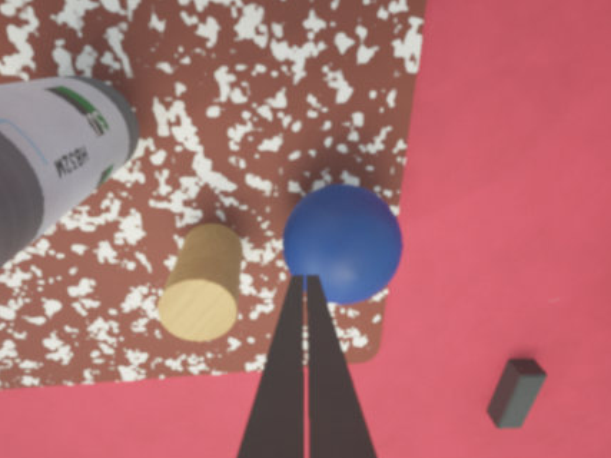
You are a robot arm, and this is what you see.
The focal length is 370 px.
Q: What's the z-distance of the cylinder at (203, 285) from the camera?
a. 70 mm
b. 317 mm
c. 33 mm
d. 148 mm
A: d
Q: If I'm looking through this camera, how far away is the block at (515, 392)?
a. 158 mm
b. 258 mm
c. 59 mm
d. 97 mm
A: b
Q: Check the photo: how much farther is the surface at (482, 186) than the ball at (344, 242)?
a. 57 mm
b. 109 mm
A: a
